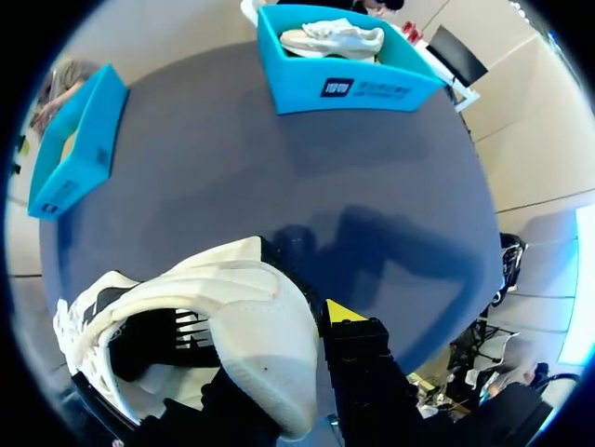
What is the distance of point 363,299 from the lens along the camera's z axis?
1.087 ft

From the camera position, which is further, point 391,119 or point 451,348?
point 451,348

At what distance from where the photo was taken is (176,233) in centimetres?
27.8

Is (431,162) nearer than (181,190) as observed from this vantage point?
No

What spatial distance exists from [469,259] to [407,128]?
388 mm

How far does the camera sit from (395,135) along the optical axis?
38.8cm

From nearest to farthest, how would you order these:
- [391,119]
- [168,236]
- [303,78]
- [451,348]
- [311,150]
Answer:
[303,78] < [168,236] < [311,150] < [391,119] < [451,348]

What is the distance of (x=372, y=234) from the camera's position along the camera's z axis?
347 millimetres

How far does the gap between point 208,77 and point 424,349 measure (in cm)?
83.1

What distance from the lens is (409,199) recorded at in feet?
1.227

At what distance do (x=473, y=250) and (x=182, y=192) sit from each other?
71.1cm

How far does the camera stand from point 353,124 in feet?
1.203

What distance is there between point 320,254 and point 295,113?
27.9 centimetres

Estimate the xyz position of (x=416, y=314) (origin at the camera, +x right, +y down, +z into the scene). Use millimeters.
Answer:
(231, 185, 352)

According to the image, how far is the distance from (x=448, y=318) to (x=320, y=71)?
1.973ft

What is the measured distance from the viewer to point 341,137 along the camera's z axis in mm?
356

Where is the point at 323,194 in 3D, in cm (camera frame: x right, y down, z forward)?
(2.3, -6.0, 33.6)

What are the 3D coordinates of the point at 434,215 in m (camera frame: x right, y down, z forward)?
(0.285, -0.031, 0.386)

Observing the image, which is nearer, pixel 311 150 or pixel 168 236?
pixel 168 236

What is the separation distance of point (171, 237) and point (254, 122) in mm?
258

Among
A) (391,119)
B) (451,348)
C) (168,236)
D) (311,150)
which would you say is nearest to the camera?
(168,236)

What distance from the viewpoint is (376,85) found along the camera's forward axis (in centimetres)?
29.2

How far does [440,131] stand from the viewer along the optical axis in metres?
0.432
